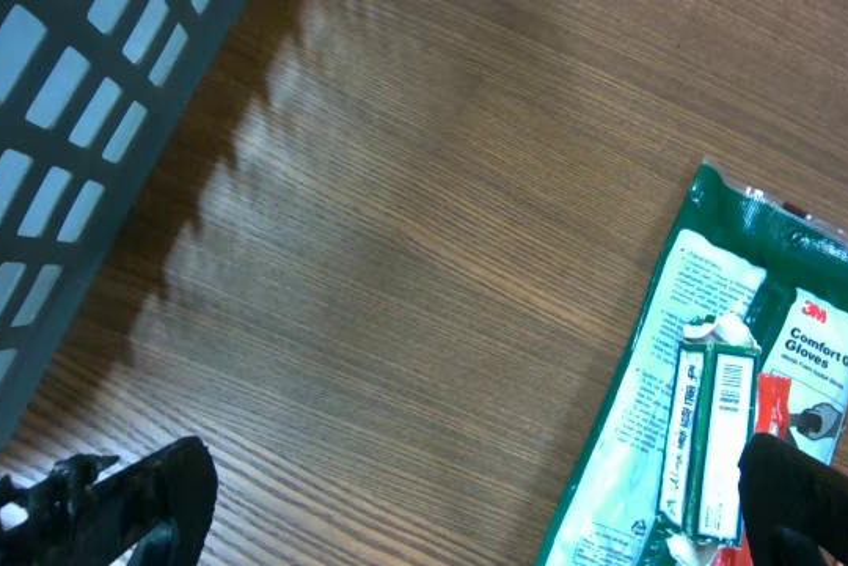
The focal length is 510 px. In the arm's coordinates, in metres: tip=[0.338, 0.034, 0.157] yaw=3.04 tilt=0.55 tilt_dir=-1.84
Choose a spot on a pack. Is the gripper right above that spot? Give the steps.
Pack: pixel (759, 264)
Spot straight below the gripper: (446, 377)
Gap right in the picture ≈ 0.168 m
Gap up in the picture ≈ 0.061 m
Picture right, in the arm's axes = (cos(yaw), sin(yaw)) = (cos(3.04), sin(3.04)) = (-0.995, 0.101)
Picture up, in the arm's axes = (-sin(yaw), cos(yaw)) = (-0.101, -0.995)
Move = gap right × picture right + gap up × picture up = 0.168 × (-0.995, 0.101) + 0.061 × (-0.101, -0.995) = (-0.173, -0.044) m
New position = tip + move = (0.338, 0.034) + (-0.173, -0.044) = (0.165, -0.010) m
Distance to move = √((-0.173)² + (-0.044)²) = 0.179 m
Lined up (within 0.02 m)? 0.179 ≥ 0.02, so no
